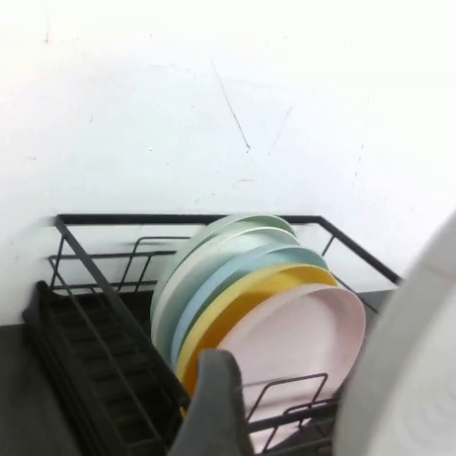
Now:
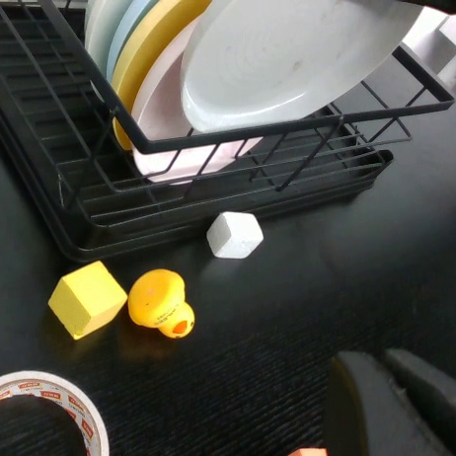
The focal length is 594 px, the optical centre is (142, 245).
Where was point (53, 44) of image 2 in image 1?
[122, 326]
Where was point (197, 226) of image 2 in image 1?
out of view
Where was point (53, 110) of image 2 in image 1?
[123, 389]
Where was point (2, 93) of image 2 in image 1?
[78, 377]
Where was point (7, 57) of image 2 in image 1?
[82, 342]
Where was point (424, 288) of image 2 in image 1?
out of view
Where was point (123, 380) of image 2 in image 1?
out of view
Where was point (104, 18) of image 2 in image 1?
[167, 312]
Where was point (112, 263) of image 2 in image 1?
out of view
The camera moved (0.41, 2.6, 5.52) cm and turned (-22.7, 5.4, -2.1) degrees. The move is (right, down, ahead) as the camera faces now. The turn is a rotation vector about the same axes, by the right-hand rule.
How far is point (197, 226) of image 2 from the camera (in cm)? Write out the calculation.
Same point in image 1: out of view, so can't triangulate
Estimated depth ≈ 53.7 cm
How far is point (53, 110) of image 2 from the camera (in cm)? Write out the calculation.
Same point in image 1: (123, 389)
Lens distortion: small
With the camera's turn undone = (123, 389) rotated by (22.7, -5.4, 2.1) degrees = (66, 148)
Parallax in y = 148 − 110 = 38 px
Pixels from centre = 148 − 245 = -97 px
Depth = (focal length × move down − pixels from centre × move ahead) ÷ parallax = (594 × 2.6 − (-97) × 5.52) ÷ 38 = (1544.4 − (-535.44)) ÷ 38 = 2079.84 ÷ 38 = 54.7 cm
